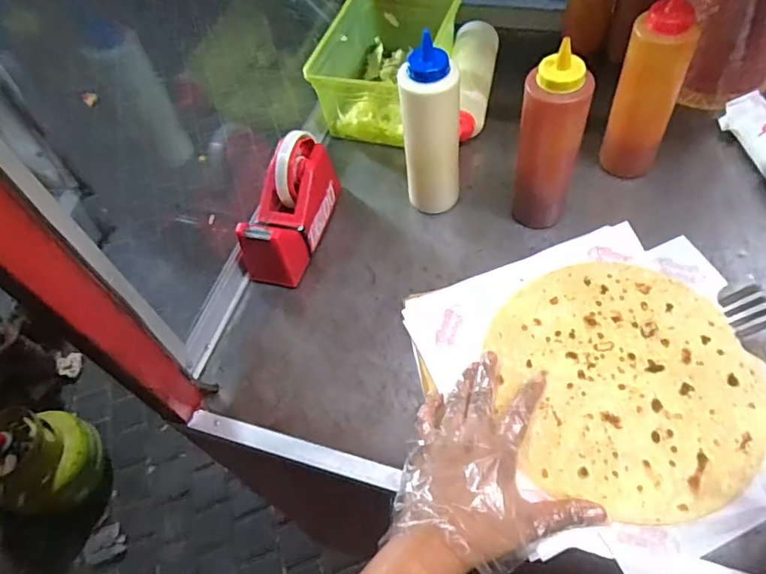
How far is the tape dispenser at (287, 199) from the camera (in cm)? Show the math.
Edges: (323, 144), (255, 281)
Physical size ~ 17.1 cm
Size in pixels = sqrt((323 - 255)**2 + (281 - 144)**2) = 153 px
Focal length ~ 550 px
Depth = focal length * physical size / size in pixels = 550 * 17.1 / 153 = 61.5 cm
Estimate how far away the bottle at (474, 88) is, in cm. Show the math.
Edges: (482, 21), (460, 141)
Physical size ~ 15.9 cm
Size in pixels = sqrt((482 - 460)**2 + (141 - 21)**2) = 122 px
Depth = focal length * physical size / size in pixels = 550 * 15.9 / 122 = 71.7 cm
